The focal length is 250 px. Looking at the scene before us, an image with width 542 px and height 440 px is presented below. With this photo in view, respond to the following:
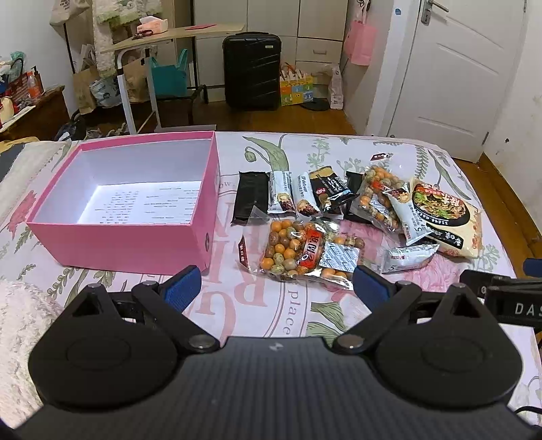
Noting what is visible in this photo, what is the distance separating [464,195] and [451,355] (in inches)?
22.27

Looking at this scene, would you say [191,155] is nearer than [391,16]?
Yes

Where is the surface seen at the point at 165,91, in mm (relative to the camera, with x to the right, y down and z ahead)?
(-663, -715, 1327)

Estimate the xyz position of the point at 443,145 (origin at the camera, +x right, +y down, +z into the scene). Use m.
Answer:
(1.126, -0.418, 1.372)

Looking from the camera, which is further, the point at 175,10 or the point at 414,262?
the point at 175,10

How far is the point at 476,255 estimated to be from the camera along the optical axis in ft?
1.005

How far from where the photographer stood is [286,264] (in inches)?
12.51

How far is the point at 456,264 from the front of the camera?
33.3 cm

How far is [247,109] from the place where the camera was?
163.4 cm

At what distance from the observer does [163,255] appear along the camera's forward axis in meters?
0.289

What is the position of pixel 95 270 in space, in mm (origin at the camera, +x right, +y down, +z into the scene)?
(-280, 98, 315)

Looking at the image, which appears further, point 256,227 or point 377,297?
point 256,227

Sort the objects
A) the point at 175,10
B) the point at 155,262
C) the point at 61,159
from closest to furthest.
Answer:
the point at 155,262 < the point at 61,159 < the point at 175,10

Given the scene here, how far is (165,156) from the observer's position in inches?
16.39

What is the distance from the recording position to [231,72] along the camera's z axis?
140.5 centimetres

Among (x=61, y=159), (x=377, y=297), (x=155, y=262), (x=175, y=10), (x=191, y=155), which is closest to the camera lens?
(x=377, y=297)

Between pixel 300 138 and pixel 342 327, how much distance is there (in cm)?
43.6

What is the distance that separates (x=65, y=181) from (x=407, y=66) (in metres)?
1.472

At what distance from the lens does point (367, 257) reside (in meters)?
0.352

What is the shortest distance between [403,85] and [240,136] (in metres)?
1.079

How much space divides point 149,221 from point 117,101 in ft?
4.881

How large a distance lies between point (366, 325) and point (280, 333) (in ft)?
0.770

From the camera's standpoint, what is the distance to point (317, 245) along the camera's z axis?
331 mm
